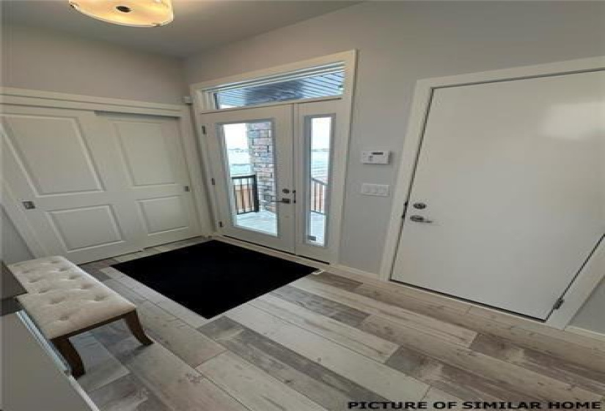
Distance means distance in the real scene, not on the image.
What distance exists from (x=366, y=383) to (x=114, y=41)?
12.9 ft

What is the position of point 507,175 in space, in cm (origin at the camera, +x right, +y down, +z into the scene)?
(147, -21, 169)

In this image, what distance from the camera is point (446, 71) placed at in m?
1.73

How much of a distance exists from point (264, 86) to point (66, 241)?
287 cm

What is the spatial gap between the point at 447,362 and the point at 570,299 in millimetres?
1040

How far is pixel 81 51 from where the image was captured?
2465mm

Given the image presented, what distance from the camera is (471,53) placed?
163 cm

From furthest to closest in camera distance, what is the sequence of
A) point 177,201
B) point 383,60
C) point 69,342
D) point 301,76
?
1. point 177,201
2. point 301,76
3. point 383,60
4. point 69,342

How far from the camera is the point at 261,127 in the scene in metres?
2.84

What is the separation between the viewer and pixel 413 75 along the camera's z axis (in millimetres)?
1845

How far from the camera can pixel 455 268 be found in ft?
6.77

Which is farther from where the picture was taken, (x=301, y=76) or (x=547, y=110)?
(x=301, y=76)

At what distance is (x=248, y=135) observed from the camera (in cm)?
301

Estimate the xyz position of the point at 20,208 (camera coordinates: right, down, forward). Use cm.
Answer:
(-281, 3, 235)

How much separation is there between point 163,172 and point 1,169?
1.39 meters

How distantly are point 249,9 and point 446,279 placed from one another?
293cm

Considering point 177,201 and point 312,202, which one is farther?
point 177,201

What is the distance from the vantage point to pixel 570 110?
1.44 metres

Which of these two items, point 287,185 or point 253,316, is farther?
point 287,185

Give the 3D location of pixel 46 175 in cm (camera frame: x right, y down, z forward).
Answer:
(-267, -32, 246)

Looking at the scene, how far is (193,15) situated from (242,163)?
1.59m

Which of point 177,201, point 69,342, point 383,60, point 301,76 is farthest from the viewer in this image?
point 177,201

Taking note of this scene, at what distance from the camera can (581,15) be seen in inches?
52.6
